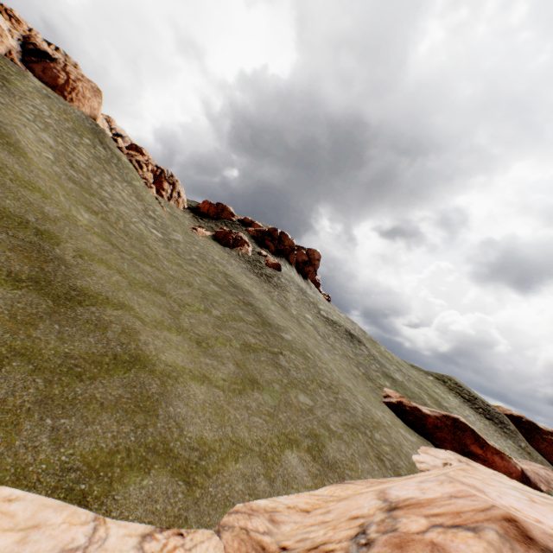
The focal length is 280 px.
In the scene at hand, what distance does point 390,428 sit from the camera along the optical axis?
1931 centimetres

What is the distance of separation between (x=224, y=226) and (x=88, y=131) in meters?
23.8

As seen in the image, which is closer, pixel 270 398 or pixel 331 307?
pixel 270 398

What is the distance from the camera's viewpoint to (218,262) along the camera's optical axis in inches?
1240

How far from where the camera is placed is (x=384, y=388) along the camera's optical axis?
30250mm

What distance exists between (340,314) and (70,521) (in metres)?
53.9

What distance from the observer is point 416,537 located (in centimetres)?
463

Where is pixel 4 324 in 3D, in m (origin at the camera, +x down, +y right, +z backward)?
(1.31, -7.44, -7.57)

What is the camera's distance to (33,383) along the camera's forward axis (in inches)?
266

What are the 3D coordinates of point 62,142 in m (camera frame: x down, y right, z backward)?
(-11.22, -17.86, -23.09)

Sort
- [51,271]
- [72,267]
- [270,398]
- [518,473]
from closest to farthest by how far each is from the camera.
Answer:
[51,271], [72,267], [270,398], [518,473]

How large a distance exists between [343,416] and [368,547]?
38.4 feet

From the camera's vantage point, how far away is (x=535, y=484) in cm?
2727

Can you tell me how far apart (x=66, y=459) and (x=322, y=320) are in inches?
1363

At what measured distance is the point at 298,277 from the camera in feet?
174

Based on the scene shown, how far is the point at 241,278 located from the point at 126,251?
15.8 meters

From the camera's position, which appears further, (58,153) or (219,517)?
(58,153)

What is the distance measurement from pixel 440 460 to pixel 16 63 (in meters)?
57.1

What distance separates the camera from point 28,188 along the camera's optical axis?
12719mm

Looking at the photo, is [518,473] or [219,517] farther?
[518,473]

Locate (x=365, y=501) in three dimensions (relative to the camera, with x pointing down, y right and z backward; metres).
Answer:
(5.53, 2.18, -6.80)

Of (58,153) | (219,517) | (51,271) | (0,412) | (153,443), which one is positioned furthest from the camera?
(58,153)

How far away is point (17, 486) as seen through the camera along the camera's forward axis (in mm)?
5055
